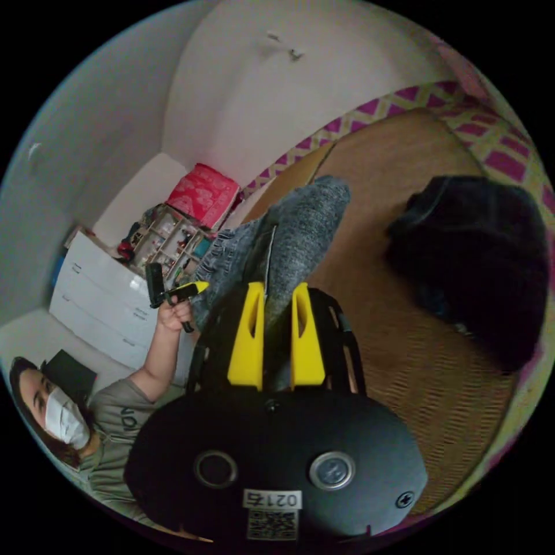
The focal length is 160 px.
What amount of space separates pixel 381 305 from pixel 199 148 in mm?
2901

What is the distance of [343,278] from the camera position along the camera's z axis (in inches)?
15.79

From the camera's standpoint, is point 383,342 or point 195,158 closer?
point 383,342

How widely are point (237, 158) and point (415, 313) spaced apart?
8.113ft

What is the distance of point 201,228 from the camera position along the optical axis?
96.33 inches

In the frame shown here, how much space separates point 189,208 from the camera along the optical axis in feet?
7.067

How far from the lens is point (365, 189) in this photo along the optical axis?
503mm

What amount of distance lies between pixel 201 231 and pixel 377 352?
9.488 ft

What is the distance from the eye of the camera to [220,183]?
2.222 metres

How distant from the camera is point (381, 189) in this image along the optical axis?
0.444 metres

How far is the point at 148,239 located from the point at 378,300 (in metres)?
3.142

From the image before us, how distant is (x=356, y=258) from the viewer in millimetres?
399

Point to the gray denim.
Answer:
(300, 231)

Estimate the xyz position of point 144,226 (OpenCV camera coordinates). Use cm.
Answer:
(-222.0, -90.7, 206.2)

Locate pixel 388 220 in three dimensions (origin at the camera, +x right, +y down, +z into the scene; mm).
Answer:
(300, -168, 376)

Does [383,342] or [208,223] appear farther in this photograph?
[208,223]

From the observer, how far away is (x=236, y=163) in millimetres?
1919

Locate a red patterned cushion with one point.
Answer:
(202, 193)
